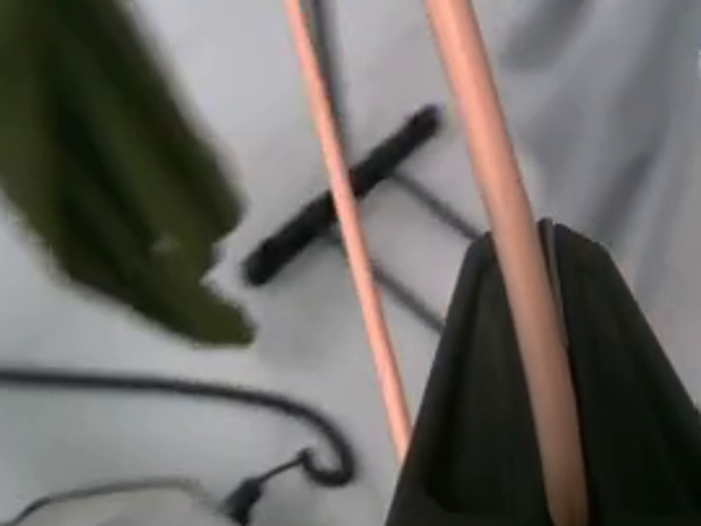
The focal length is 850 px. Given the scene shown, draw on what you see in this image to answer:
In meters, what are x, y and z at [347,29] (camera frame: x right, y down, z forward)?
(0.001, -0.399, 1.459)

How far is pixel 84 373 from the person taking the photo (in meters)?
1.206

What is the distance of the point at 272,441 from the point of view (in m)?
1.146

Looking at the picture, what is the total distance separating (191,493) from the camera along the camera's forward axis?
880 millimetres

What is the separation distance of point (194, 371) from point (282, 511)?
23.5 centimetres

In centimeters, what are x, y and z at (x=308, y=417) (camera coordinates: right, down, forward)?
(-5.2, 21.0, 115.7)

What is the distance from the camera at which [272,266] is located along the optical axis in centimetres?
124.4

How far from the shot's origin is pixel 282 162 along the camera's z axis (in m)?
1.349

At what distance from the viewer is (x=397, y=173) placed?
1.324m

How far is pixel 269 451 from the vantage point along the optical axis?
1.138 meters

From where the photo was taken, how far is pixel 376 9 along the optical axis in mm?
1480

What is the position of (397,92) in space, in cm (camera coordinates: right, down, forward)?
(8.2, -28.2, 139.8)

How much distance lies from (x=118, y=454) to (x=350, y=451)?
0.304 metres

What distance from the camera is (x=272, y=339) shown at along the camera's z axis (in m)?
1.210
